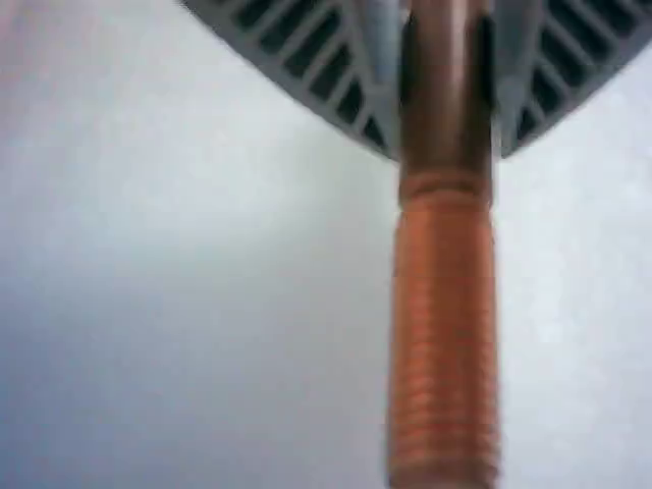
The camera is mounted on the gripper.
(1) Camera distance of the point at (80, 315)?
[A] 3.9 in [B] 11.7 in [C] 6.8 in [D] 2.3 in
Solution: C
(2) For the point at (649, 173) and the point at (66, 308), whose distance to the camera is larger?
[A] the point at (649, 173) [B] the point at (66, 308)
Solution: B
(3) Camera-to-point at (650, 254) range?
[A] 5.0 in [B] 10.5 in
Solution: A
